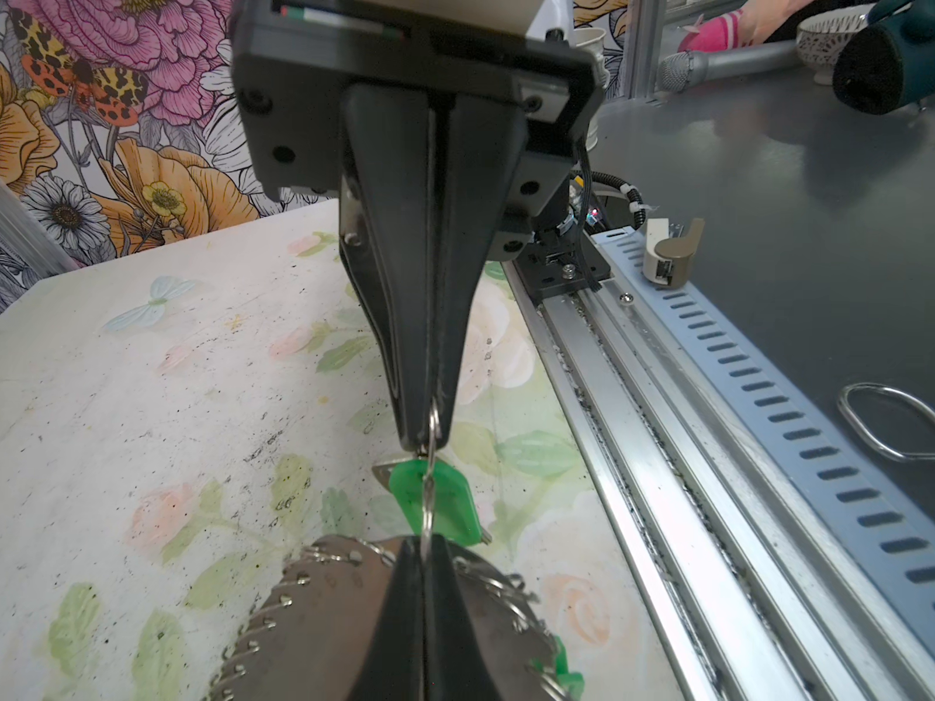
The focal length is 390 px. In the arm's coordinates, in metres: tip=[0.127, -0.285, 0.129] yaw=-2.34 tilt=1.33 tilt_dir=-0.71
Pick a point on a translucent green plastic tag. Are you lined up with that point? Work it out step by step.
Translucent green plastic tag: at (456, 514)
Going straight down, the gripper lands at: (490, 680)
Offset right in the image ≈ 0.008 m (measured parallel to the ground, though from here the point appears left of the landing spot)
Offset up in the image ≈ 0.013 m
Image right, in the arm's axes = (cos(yaw), sin(yaw)) = (cos(-2.34), sin(-2.34)) = (-0.696, -0.718)
Image up, in the arm's axes = (-sin(yaw), cos(yaw)) = (0.718, -0.696)
Move = offset right × image right + offset up × image up = 0.008 × (-0.696, -0.718) + 0.013 × (0.718, -0.696) = (0.004, -0.015) m
Target = tip + move = (0.127, -0.285) + (0.004, -0.015) = (0.131, -0.300) m
Length of the move = √(0.004² + (-0.015)²) = 0.016 m
Lined up (within 0.02 m)? 0.016 < 0.02, so yes
